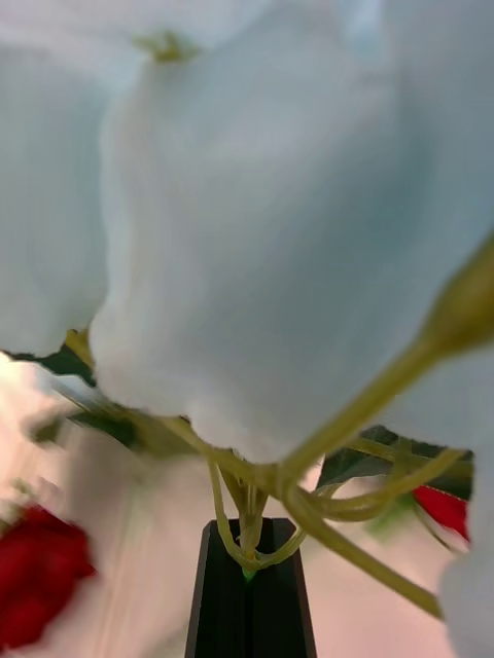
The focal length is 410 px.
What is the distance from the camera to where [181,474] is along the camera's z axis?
0.27m

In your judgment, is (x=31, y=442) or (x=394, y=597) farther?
(x=31, y=442)

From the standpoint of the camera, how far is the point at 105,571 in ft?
0.86

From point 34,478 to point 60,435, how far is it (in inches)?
1.43

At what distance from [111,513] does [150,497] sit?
31 millimetres

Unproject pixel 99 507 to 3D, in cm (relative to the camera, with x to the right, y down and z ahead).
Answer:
(-10.0, 12.5, 28.2)

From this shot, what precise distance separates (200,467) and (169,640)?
0.10 m

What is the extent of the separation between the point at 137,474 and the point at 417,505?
181 millimetres

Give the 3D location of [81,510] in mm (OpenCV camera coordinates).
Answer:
(-114, 128, 285)

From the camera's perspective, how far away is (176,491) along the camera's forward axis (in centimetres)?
26.9

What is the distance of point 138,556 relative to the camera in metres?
0.26

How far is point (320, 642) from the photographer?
0.21m

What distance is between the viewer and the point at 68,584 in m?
0.26

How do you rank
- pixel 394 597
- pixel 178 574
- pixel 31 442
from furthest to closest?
pixel 31 442, pixel 178 574, pixel 394 597

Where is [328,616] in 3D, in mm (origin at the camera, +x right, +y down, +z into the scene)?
(47, 154, 215)

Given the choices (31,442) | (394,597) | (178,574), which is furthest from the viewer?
(31,442)

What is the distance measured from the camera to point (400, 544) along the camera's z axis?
0.22 m

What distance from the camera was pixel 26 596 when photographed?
9.22 inches

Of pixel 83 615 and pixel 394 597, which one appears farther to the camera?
pixel 83 615

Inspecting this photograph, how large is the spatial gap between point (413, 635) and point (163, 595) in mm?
142

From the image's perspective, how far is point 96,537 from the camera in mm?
274

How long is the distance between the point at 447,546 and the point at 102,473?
22.5cm
